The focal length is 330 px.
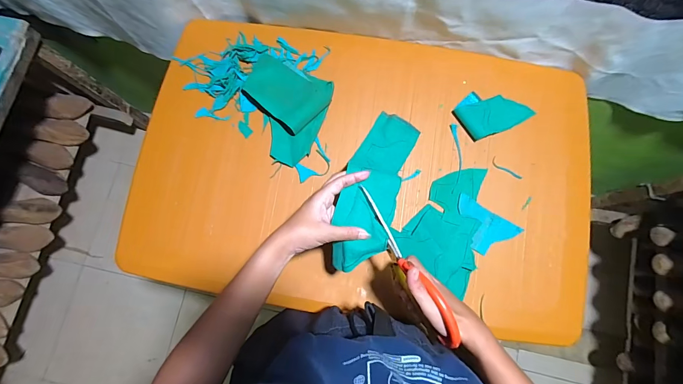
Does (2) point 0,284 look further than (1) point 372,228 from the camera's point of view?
Yes

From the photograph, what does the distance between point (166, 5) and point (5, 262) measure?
0.87 m

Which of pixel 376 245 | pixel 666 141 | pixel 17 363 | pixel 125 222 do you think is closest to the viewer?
pixel 376 245

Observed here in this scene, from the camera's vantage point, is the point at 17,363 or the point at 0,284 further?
the point at 17,363

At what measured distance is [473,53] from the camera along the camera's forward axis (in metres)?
0.61

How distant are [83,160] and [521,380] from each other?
1.55 m

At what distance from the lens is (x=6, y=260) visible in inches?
35.76

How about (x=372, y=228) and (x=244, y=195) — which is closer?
(x=372, y=228)

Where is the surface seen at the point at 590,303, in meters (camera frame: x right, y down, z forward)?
(0.872, 0.393, 1.176)

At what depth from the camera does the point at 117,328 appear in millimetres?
1226

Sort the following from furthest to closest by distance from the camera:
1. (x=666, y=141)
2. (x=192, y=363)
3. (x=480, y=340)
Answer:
(x=666, y=141) > (x=480, y=340) > (x=192, y=363)

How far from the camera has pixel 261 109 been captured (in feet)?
1.87

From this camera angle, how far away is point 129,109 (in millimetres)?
1127

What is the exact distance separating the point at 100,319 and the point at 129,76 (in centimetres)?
86.5

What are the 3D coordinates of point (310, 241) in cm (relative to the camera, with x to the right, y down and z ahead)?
(-3.6, 5.8, 39.3)

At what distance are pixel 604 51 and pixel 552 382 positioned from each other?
1.15 meters

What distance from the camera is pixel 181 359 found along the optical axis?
12.98 inches

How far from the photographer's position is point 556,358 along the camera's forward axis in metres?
1.18

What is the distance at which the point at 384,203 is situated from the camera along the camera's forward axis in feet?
1.44

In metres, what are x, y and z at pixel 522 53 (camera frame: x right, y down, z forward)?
(0.314, -0.241, 0.577)

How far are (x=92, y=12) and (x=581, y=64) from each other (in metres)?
0.94

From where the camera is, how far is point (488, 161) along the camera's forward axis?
56.1 centimetres

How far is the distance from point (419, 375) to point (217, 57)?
0.59 meters
